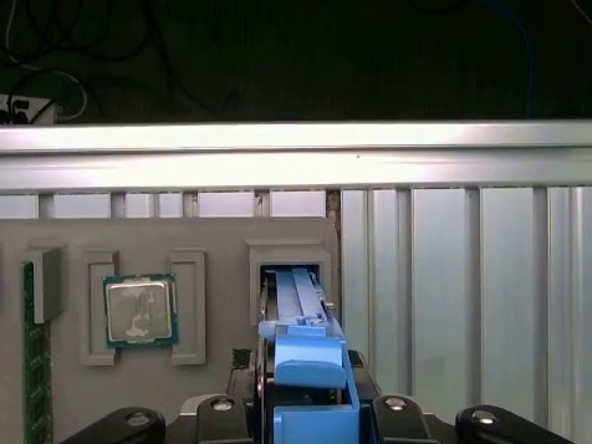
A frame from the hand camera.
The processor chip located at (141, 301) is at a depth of 25.3 centimeters.
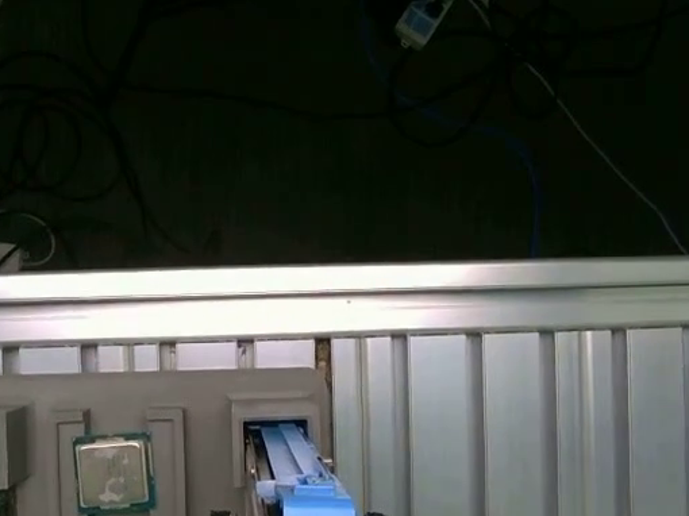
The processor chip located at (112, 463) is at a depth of 25.2 centimeters.
